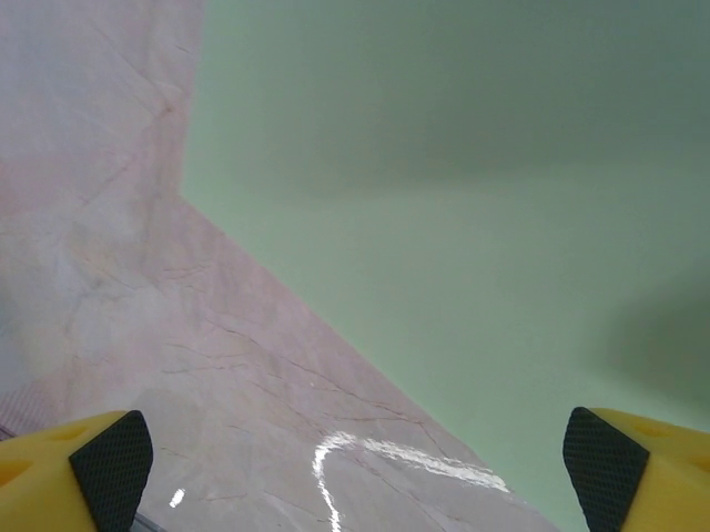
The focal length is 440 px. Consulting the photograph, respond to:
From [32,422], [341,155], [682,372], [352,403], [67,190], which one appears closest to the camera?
[682,372]

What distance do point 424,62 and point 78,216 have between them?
0.212 metres

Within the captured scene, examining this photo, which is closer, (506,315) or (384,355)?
(506,315)

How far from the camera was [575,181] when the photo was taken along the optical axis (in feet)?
0.303

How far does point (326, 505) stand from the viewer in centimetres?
19.5

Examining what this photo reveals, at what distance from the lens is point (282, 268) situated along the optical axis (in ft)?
0.509

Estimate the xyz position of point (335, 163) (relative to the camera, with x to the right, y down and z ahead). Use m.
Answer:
(-0.004, -0.030, 0.126)

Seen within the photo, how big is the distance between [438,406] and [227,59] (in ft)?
0.418

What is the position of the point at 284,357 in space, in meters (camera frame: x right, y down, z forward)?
(-0.026, 0.036, 0.173)

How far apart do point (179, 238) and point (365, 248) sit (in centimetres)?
9.5

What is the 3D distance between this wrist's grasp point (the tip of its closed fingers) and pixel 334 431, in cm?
8.5

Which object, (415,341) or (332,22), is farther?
(415,341)

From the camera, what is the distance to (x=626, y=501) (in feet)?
0.240

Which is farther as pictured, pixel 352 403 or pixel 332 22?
pixel 352 403

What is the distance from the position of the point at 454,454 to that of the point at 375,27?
0.417 feet

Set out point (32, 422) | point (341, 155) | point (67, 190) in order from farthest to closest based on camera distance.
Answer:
1. point (32, 422)
2. point (67, 190)
3. point (341, 155)

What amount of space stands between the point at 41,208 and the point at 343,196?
0.225 meters

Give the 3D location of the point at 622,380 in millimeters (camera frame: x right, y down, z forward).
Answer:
(64, 27, 102)

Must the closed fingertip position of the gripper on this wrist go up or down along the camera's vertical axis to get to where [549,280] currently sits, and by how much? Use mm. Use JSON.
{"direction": "up", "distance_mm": 32}

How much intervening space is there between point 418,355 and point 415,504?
66mm

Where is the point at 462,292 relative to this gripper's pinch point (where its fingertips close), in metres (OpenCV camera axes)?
(0.029, -0.028, 0.025)

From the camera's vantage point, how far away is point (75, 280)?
0.267 metres

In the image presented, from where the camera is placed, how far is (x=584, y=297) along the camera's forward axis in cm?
10.0

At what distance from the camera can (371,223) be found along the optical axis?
12.6 centimetres

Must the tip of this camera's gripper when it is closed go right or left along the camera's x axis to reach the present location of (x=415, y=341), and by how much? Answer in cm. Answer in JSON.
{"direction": "right", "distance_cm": 1.9}

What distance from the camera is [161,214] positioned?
0.187 metres

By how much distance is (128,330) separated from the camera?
0.818ft
